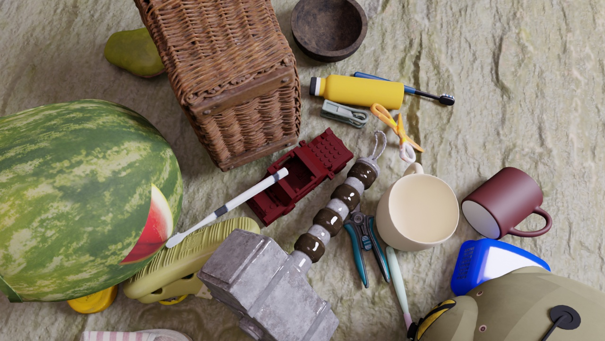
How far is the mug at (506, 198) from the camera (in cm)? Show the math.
Edge pixels: (463, 214), (549, 214)
Physical size ≈ 12.2 cm
Apparent size = 549 - 463 = 86 px
Focal length ≈ 430 px
Depth = focal length · physical size / apparent size = 430 · 12.2 / 86 = 61.0 cm
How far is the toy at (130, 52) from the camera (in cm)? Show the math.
Edge pixels: (103, 53), (158, 53)
Physical size ≈ 8.6 cm
Apparent size = 158 - 103 = 55 px
Depth = focal length · physical size / apparent size = 430 · 8.6 / 55 = 67.2 cm
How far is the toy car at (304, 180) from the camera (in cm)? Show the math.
Edge pixels: (253, 212), (342, 141)
Physical size ≈ 16.5 cm
Apparent size = √((342 - 253)² + (212 - 141)²) = 114 px
Depth = focal length · physical size / apparent size = 430 · 16.5 / 114 = 62.2 cm
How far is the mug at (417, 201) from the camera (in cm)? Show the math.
Edge pixels: (445, 182), (386, 244)
Physical size ≈ 11.9 cm
Apparent size = √((445 - 386)² + (244 - 182)²) = 86 px
Depth = focal length · physical size / apparent size = 430 · 11.9 / 86 = 59.5 cm
